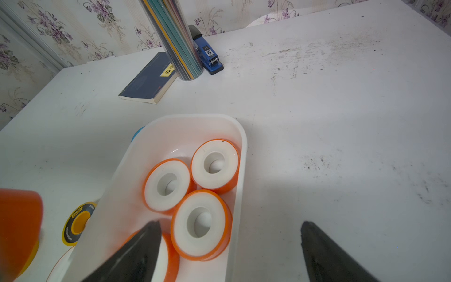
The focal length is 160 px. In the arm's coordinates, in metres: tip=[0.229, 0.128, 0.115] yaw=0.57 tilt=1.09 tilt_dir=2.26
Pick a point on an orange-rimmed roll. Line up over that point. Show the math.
Orange-rimmed roll: pixel (201, 223)
Spot straight below the gripper: (240, 238)
Error right in the picture ≈ -0.059 m
Error up in the picture ≈ 0.021 m
Picture right, in the arm's axes = (cos(yaw), sin(yaw)) = (cos(0.57), sin(0.57)) = (0.842, 0.540)
Picture up, in the arm's axes = (-sin(yaw), cos(yaw)) = (-0.540, 0.842)
Move = error right * picture right + error up * picture up = -0.059 * (0.842, 0.540) + 0.021 * (-0.540, 0.842) = (-0.061, -0.014) m
New position = tip + move = (0.229, 0.128) + (-0.061, -0.014) = (0.168, 0.114) m
Length of the move = sqrt((-0.061)^2 + (-0.014)^2) = 0.063 m
Already lined up (within 0.02 m)? 0.063 >= 0.02, so no
